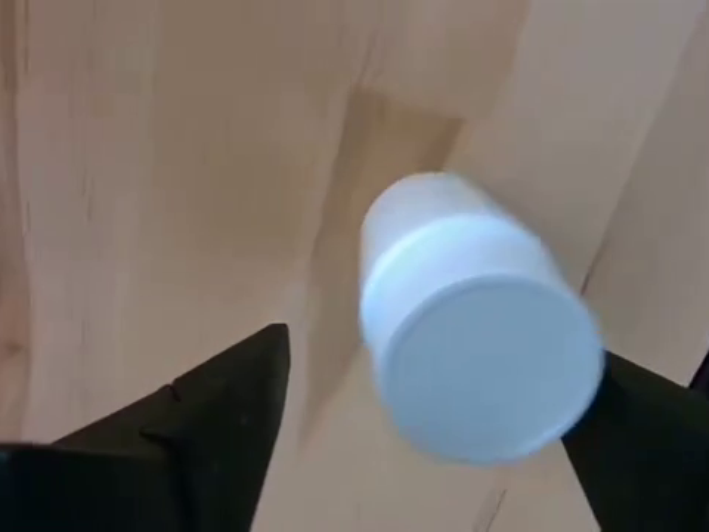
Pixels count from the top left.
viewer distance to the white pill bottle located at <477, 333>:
7.3 centimeters
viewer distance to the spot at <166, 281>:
14.7 centimeters
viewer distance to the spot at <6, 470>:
3.8 centimeters
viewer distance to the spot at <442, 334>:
7.2 centimeters
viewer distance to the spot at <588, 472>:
8.7 centimeters
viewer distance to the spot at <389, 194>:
13.1 centimeters
